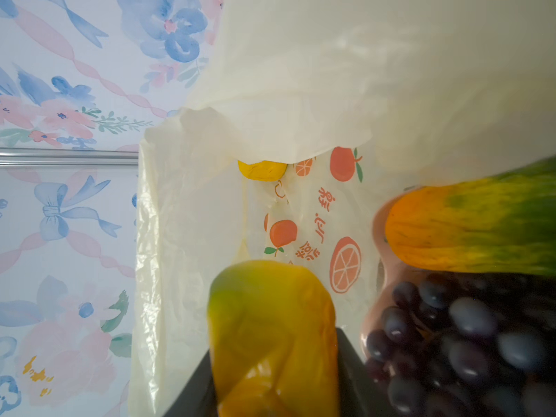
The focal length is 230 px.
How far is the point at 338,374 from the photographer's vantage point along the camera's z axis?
75 mm

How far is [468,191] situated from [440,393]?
92 mm

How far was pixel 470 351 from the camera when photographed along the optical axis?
110mm

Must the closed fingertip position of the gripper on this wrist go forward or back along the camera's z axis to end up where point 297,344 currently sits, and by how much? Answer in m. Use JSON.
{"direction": "back", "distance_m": 0.026}

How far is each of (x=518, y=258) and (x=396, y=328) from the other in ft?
0.236

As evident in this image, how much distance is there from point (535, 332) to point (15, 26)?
656 millimetres

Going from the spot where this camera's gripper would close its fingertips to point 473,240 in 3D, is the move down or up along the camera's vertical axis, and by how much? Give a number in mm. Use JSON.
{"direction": "up", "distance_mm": 36}

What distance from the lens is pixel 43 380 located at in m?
0.474

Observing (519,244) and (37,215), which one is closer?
(519,244)

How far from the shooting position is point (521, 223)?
0.312 ft

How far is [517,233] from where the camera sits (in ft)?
0.319

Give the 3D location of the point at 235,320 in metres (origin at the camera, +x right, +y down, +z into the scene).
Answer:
(-0.013, 0.032, 0.072)

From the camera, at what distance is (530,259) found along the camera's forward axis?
0.099 metres

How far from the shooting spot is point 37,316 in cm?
50.1

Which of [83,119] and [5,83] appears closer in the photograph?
[5,83]

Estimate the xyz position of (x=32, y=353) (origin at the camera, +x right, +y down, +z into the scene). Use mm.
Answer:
(-493, 273, 479)

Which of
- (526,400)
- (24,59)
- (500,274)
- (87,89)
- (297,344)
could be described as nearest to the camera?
(297,344)

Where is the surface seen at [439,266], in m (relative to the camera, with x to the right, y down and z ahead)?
(0.091, 0.031, 0.129)

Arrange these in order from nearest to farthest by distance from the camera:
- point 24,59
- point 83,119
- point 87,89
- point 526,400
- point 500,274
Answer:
point 526,400
point 500,274
point 24,59
point 87,89
point 83,119

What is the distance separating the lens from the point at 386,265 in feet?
0.580

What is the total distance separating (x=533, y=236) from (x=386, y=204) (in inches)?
2.83

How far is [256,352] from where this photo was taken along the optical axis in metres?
0.068

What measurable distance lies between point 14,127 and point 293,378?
2.478ft

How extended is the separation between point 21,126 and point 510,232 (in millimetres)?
796

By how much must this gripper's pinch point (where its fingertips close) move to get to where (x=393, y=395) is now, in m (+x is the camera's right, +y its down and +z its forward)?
(0.060, 0.045, 0.031)

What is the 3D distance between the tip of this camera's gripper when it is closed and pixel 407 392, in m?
0.081

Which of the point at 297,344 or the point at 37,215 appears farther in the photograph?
the point at 37,215
